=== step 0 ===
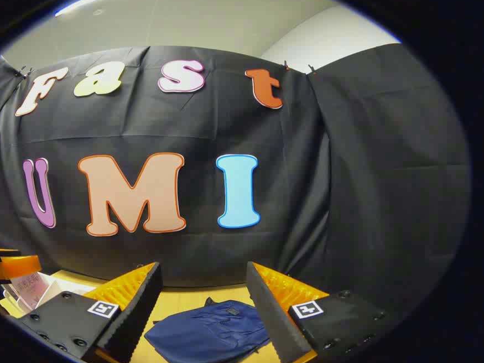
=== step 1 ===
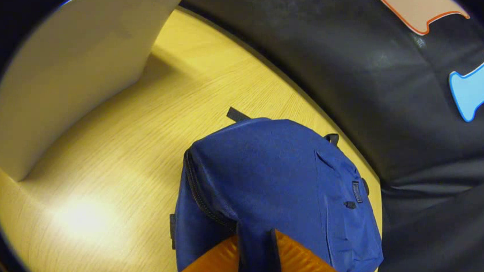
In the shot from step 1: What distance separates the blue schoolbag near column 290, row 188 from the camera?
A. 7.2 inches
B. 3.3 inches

A. 7.2 inches

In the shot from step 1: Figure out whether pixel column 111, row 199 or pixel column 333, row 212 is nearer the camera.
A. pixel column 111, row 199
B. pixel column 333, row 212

A. pixel column 111, row 199

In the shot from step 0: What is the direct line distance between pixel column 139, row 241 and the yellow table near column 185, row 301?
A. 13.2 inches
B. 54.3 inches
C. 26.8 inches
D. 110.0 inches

A. 13.2 inches

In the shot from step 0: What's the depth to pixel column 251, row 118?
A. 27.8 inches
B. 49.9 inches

A. 27.8 inches

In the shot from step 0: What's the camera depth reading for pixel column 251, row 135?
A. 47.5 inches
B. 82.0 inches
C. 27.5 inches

C. 27.5 inches

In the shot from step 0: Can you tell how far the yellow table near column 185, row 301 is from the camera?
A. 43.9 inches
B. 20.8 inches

B. 20.8 inches

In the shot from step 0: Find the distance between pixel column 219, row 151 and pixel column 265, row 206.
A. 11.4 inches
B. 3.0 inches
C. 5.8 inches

A. 11.4 inches

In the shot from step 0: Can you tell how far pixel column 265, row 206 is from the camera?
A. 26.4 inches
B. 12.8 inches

A. 26.4 inches

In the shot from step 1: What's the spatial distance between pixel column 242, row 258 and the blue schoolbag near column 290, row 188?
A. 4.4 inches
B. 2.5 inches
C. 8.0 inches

A. 4.4 inches

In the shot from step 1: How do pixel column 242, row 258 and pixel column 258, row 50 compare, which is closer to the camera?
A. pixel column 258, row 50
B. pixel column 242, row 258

B. pixel column 242, row 258

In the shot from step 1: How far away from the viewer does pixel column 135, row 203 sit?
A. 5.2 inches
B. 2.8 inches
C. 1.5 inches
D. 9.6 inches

A. 5.2 inches

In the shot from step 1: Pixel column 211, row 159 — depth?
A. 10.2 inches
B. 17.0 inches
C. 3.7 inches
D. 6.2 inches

D. 6.2 inches

